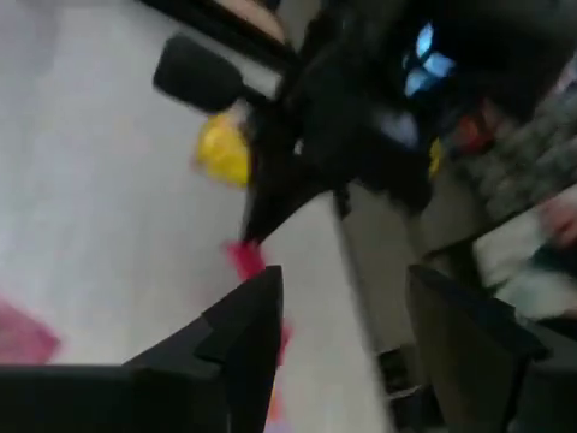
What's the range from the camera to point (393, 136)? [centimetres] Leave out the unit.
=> 17.8
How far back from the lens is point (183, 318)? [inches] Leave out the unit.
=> 11.3
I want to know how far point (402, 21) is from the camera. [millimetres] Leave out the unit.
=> 194
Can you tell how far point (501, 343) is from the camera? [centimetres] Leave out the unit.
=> 6.1
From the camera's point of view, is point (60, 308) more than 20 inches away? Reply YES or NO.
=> NO.
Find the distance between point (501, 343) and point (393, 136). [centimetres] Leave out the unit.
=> 13.1
